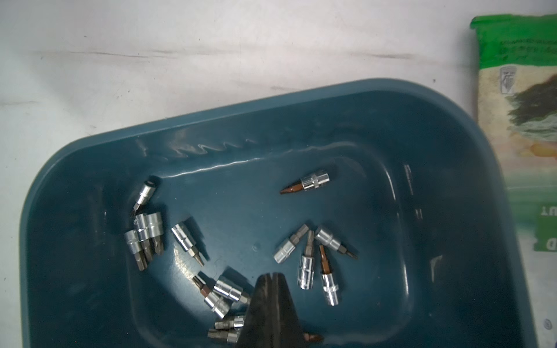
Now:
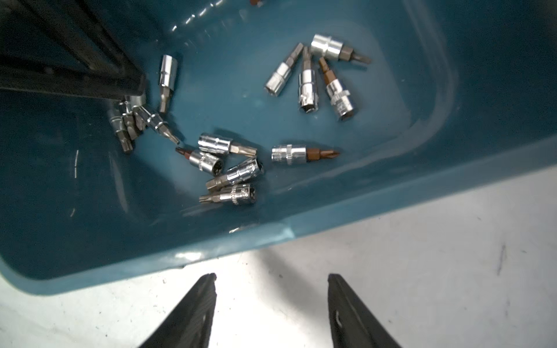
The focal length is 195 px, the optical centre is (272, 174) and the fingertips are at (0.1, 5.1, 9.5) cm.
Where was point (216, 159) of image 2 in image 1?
[227, 309]
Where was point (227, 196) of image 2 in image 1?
[232, 339]
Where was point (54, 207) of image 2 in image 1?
out of view
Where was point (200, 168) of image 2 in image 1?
[212, 310]
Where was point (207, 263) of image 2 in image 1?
out of view
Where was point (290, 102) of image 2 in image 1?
[290, 272]
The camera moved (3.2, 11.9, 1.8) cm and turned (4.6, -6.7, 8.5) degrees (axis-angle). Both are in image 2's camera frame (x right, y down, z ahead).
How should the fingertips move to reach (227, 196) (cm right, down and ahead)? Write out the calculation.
Match in image 1: (232, 339)
Lens distortion: small
Without the rotation = (232, 339) rotated by (-4.6, 6.7, -8.5) degrees = (281, 369)
Disparity in y = 369 − 196 = 173 px
Pixels from centre = 369 − 174 = 195 px
Depth = (focal length × move down − pixels from centre × move ahead) ÷ disparity = (195 × 11.9 − 195 × 1.8) ÷ 173 = (2320.5 − 351) ÷ 173 = 1969.5 ÷ 173 = 11.4 cm
Right of the camera = (x − centre x) × depth ÷ focal length = (227 − 272) × 11.4 ÷ 195 = -2.6 cm
Down from the camera = (y − centre y) × depth ÷ focal length = (196 − 174) × 11.4 ÷ 195 = 1.3 cm
From the fingertips = (right, down, depth) − fingertips = (-2.6, 1.3, 11.4) − (0.1, 5.1, 9.5) = (-2.7, -3.8, 1.9) cm
Is that point where the fingertips would close? no
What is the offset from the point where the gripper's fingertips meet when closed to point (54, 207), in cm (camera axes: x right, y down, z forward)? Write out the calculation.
Match in image 1: out of view, so can't triangulate
Depth ≈ 11.0 cm
Right of the camera = (x − centre x) × depth ÷ focal length = (54 − 272) × 11.0 ÷ 195 = -12.3 cm
Down from the camera = (y − centre y) × depth ÷ focal length = (207 − 174) × 11.0 ÷ 195 = 1.9 cm
From the fingertips = (right, down, depth) − fingertips = (-12.3, 1.9, 11.0) − (0.1, 5.1, 9.5) = (-12.4, -3.2, 1.5) cm
Is that point where the fingertips would close? no
